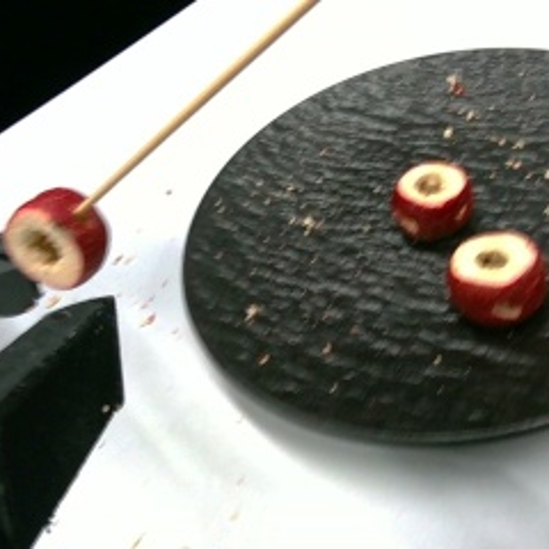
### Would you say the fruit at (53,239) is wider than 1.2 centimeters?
yep

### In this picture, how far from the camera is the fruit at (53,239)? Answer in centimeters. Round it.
14

